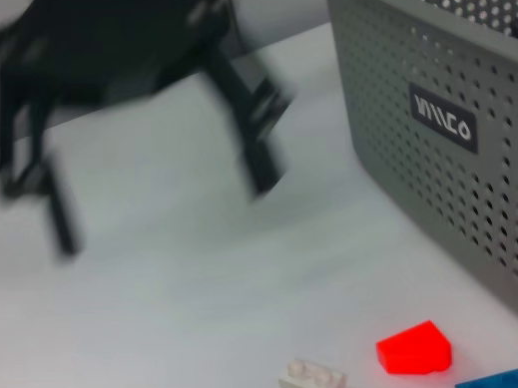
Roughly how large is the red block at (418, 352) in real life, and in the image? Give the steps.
Physical size ≈ 3.4 cm
Edges: (384, 367), (447, 340)
Apparent size = √((447 − 384)² + (367 − 340)²) = 69 px
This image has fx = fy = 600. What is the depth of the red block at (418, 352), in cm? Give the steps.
Depth = focal length × physical size ÷ apparent size = 600 × 3.4 ÷ 69 = 29.6 cm
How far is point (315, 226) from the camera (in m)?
0.416
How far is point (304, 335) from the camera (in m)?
0.348
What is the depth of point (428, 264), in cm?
36.2
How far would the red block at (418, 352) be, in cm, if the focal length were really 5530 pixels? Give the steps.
Depth = focal length × physical size ÷ apparent size = 5530 × 3.4 ÷ 69 = 272.5 cm
